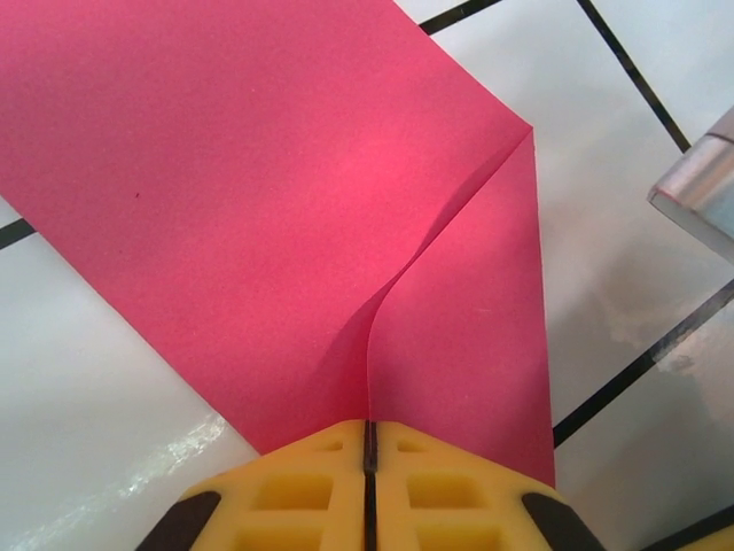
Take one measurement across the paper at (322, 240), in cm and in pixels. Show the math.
Actual span ≈ 10.8 cm
Edges: (49, 240), (537, 240)
Span in the image = 537 − 49 = 488 px
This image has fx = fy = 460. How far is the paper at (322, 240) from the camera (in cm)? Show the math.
Depth = focal length × actual span ÷ span in the image = 460 × 10.8 ÷ 488 = 10.2 cm
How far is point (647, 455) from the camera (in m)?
0.11
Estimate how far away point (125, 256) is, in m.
0.09
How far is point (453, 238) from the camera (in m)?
0.11
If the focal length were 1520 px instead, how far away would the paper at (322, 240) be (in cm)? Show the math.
Depth = focal length × actual span ÷ span in the image = 1520 × 10.8 ÷ 488 = 33.6 cm
